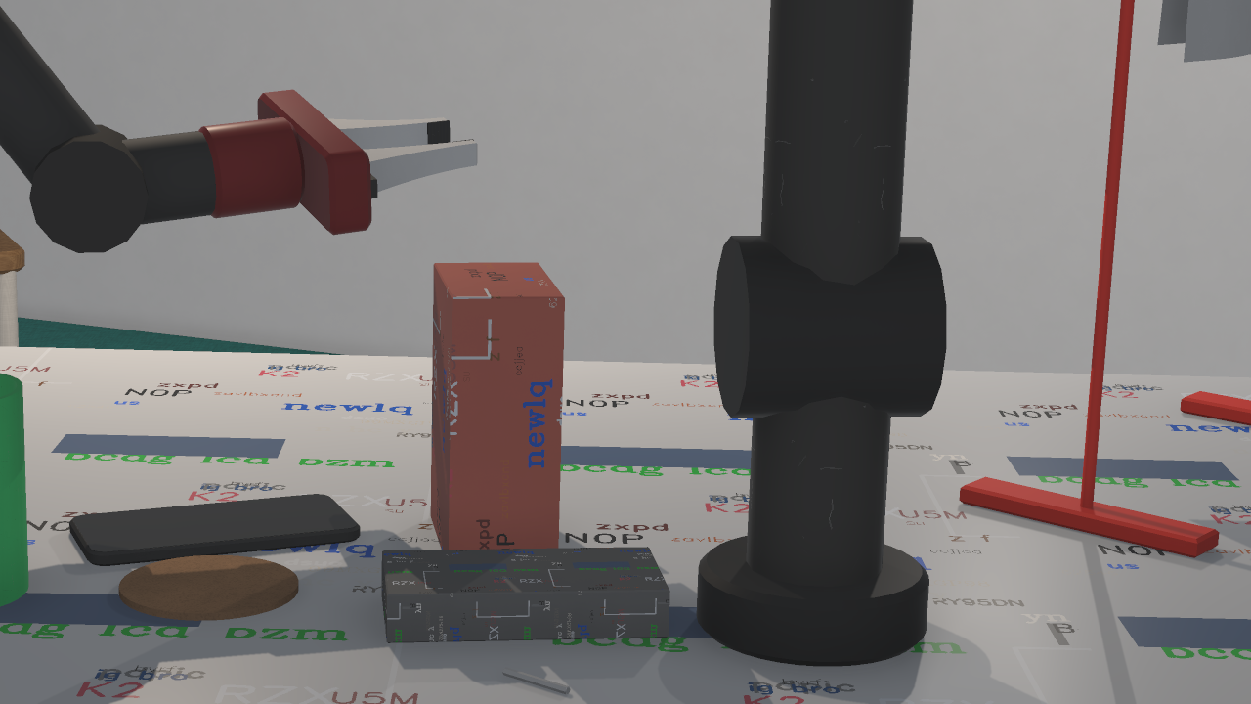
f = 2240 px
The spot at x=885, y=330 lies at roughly 1.10m from the camera.
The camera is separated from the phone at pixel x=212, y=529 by 1.28m.
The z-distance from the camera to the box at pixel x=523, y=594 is 1.14m.
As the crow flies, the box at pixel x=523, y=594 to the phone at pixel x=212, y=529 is 0.23m.
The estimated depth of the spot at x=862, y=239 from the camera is 1.10m.
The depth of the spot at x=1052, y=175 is 3.90m.
